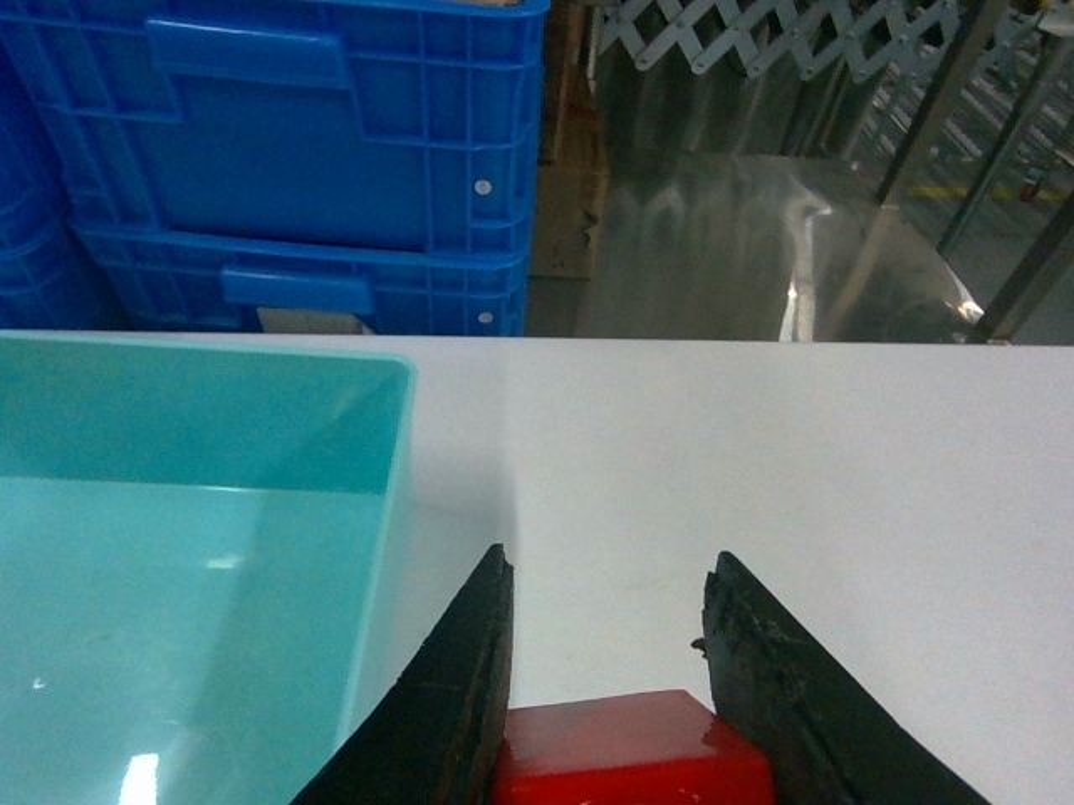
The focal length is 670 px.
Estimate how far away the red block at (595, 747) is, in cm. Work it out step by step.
Real span ≈ 3.1 cm
Opposite edges: (502, 747), (754, 747)
Apparent span = 754 - 502 = 252 px
Distance = focal length × real span / apparent span = 670 × 3.1 / 252 = 8.2 cm
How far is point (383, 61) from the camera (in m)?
0.38
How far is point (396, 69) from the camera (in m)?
0.38
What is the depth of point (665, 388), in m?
0.47
